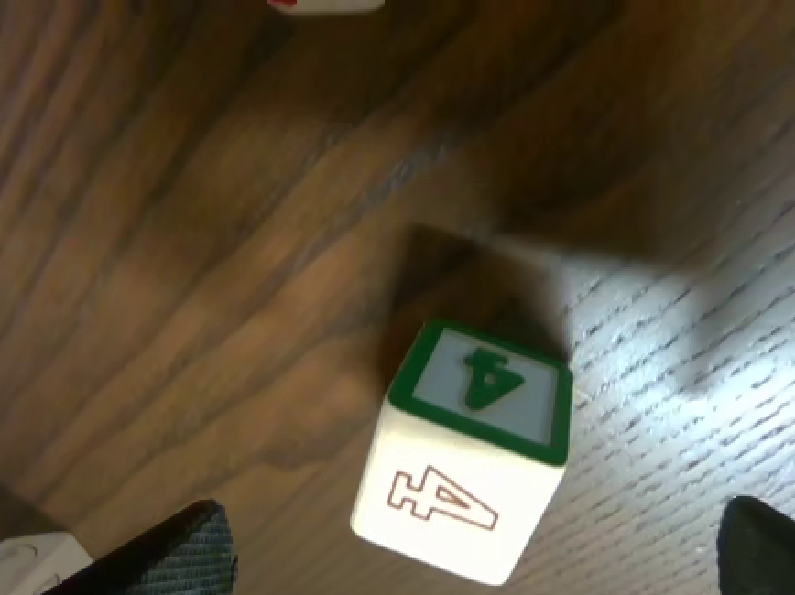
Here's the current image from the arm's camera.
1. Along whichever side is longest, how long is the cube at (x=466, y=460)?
Maybe 1.6 in.
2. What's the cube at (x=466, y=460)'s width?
Somewhere near 1.1 in.
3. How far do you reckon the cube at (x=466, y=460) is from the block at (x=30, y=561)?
Around 6.0 in.
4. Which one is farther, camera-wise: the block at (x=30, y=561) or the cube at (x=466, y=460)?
The block sits farther back.
